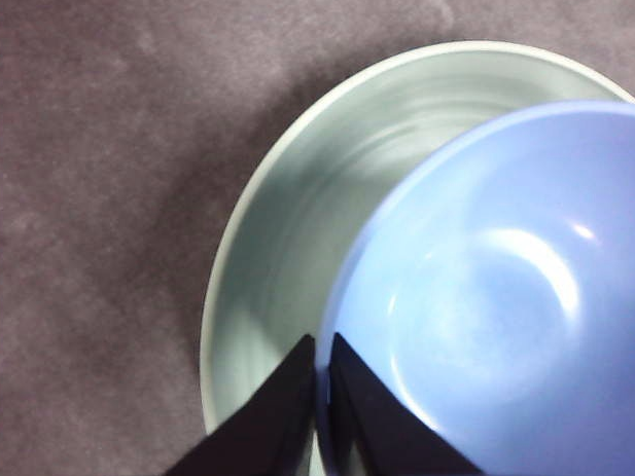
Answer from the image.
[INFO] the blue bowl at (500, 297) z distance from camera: 0.164 meters
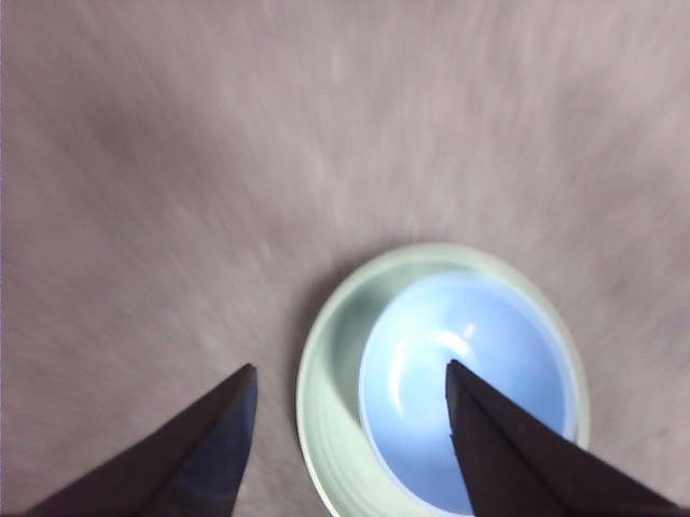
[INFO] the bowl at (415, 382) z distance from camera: 0.348 meters
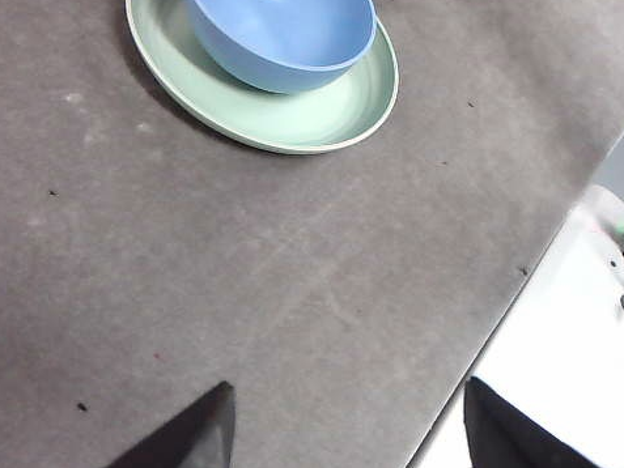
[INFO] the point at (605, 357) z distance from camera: 0.440 meters
